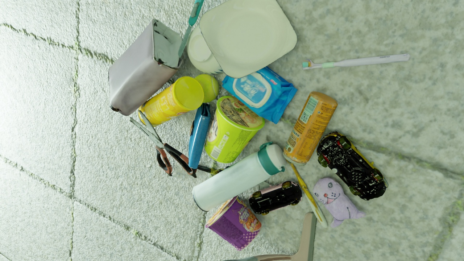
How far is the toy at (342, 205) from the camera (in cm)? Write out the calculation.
Edges: (325, 177), (347, 219)
Actual size parallel to the image plane: about 9.8 cm
Size in the image = sqrt((347 - 325)^2 + (219 - 177)^2) = 47 px
Focal length: about 330 px
Distance from the camera = focal length * actual size / size in the image = 330 * 9.8 / 47 = 68.8 cm
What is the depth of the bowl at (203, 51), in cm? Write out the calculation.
Edges: (196, 26), (220, 73)
Actual size parallel to the image plane: about 11.5 cm
Size in the image = sqrt((220 - 196)^2 + (73 - 26)^2) = 53 px
Distance from the camera = focal length * actual size / size in the image = 330 * 11.5 / 53 = 71.6 cm
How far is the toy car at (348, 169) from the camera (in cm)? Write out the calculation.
Edges: (321, 138), (380, 196)
Actual size parallel to the image plane: about 16.3 cm
Size in the image = sqrt((380 - 321)^2 + (196 - 138)^2) = 83 px
Distance from the camera = focal length * actual size / size in the image = 330 * 16.3 / 83 = 64.8 cm
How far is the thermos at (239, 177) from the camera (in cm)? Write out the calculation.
Edges: (194, 201), (282, 154)
Actual size parallel to the image plane: about 22.3 cm
Size in the image = sqrt((282 - 194)^2 + (201 - 154)^2) = 100 px
Distance from the camera = focal length * actual size / size in the image = 330 * 22.3 / 100 = 73.6 cm
